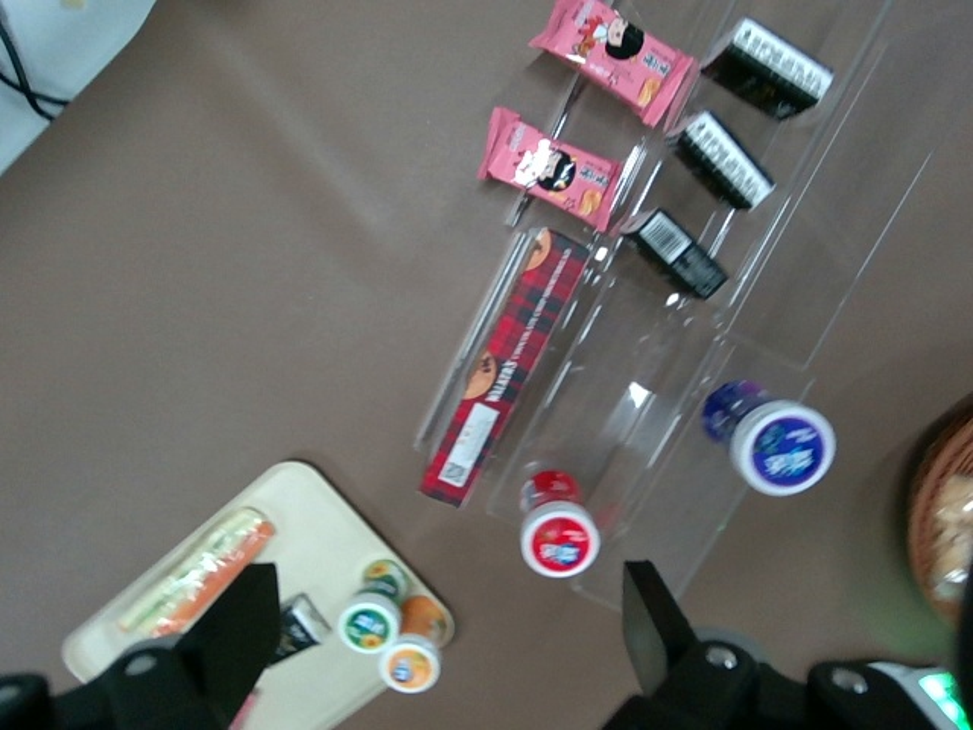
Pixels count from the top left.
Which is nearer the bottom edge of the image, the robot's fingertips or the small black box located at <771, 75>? The robot's fingertips are closer to the bottom edge than the small black box located at <771, 75>.
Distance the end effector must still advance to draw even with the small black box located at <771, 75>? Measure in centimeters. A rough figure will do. 26 cm.
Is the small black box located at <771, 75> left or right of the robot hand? I'm going with right.
